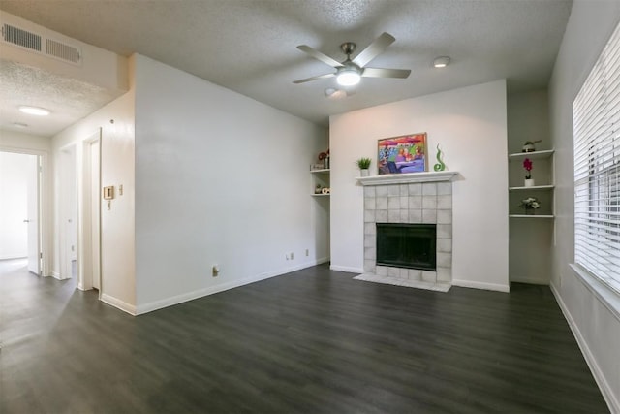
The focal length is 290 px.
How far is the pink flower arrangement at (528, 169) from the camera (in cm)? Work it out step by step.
Opposite edges: (527, 157), (528, 179)
Physical size ≈ 30.1 cm
Size in the image = √((528 − 527)² + (179 − 157)²) = 22 px
Distance from the camera = focal length × physical size ÷ size in the image = 290 × 30.1 ÷ 22 = 396.8 cm
